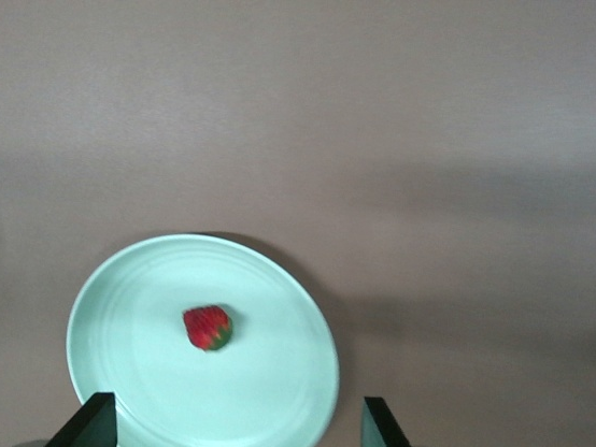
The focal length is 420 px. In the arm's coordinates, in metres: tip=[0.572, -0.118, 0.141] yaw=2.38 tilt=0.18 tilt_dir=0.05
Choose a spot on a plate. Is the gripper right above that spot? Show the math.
Plate: pixel (274, 408)
Going straight down, the gripper lands at: (275, 306)
Offset right in the image ≈ -0.002 m
Offset up in the image ≈ -0.083 m
Image right, in the arm's axes = (cos(yaw), sin(yaw)) = (cos(2.38), sin(2.38)) = (-0.724, 0.690)
Image up, in the arm's axes = (-sin(yaw), cos(yaw)) = (-0.690, -0.724)
Move = offset right × image right + offset up × image up = -0.002 × (-0.724, 0.690) + (-0.083) × (-0.690, -0.724) = (0.059, 0.059) m
Target = tip + move = (0.572, -0.118) + (0.059, 0.059) = (0.631, -0.059) m
Distance to move = √(0.059² + 0.059²) = 0.083 m
Lined up (within 0.02 m)? 0.083 ≥ 0.02, so no
